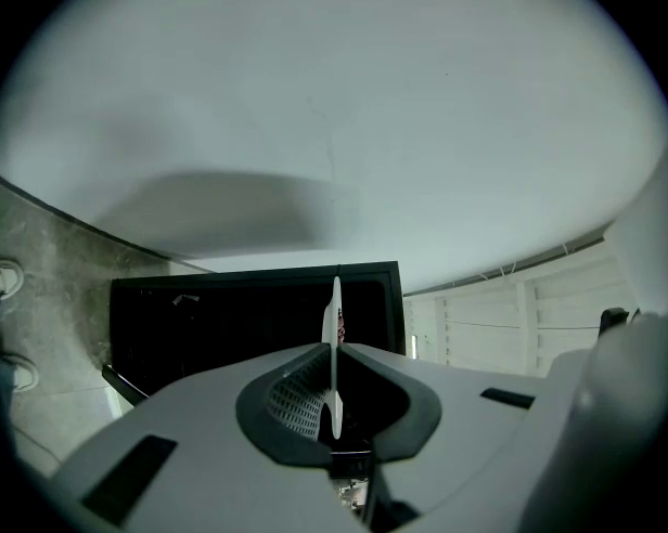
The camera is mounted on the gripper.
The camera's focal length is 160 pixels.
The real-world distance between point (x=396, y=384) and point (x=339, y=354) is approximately 1.7 inches.
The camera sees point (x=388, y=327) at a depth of 11.2 inches.
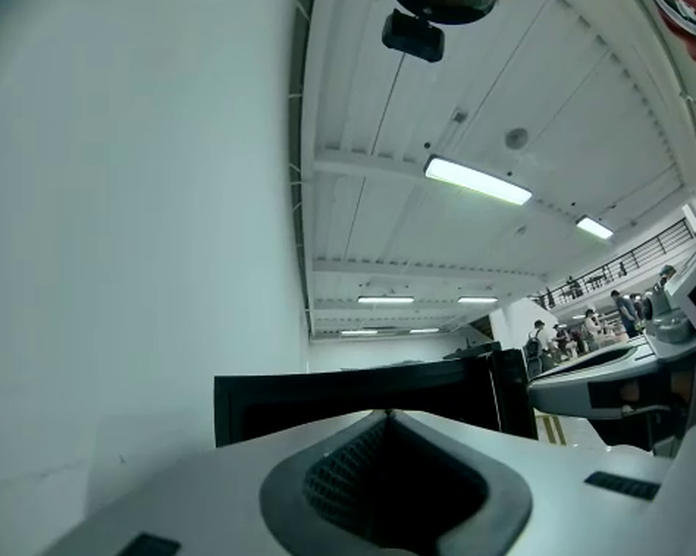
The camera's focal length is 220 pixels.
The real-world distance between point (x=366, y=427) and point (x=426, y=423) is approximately 1.1 inches.
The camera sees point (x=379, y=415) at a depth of 3.6 inches.
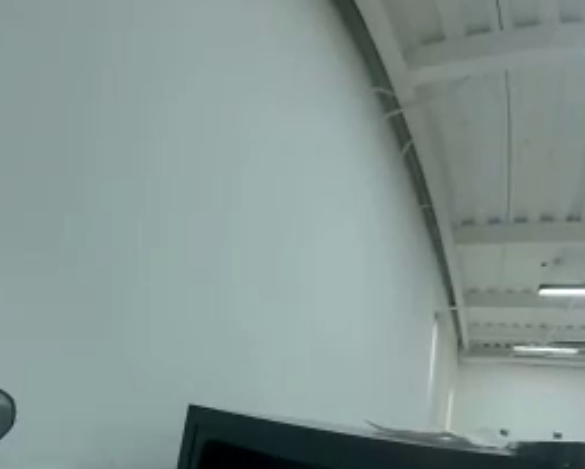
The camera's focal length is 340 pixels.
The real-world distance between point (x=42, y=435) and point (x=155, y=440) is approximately 7.8 inches.
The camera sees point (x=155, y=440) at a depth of 18.4 inches.
